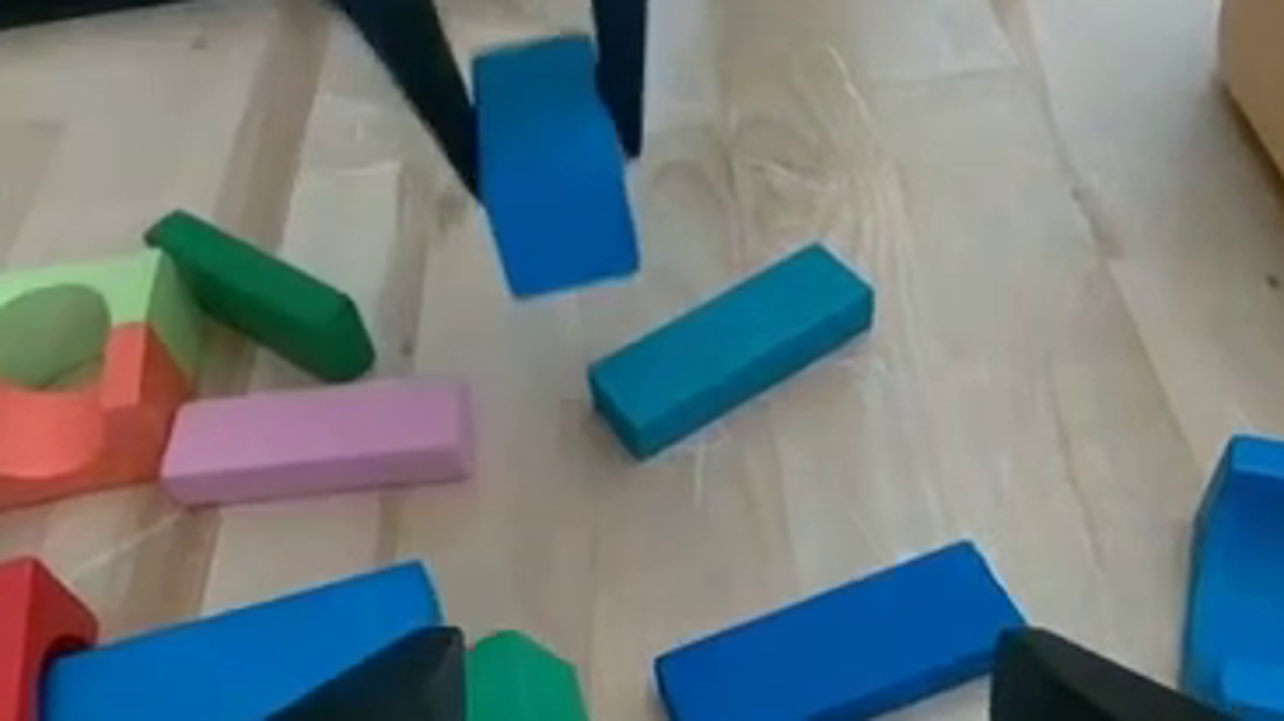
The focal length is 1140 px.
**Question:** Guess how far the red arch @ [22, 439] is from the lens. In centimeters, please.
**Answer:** roughly 29.4 cm

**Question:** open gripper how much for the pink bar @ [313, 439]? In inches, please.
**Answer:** roughly 1.1 in

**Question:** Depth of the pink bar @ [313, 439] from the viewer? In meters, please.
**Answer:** roughly 0.279 m

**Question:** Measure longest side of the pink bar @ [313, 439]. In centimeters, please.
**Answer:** roughly 7.7 cm

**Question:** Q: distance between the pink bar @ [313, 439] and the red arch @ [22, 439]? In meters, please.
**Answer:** roughly 0.081 m

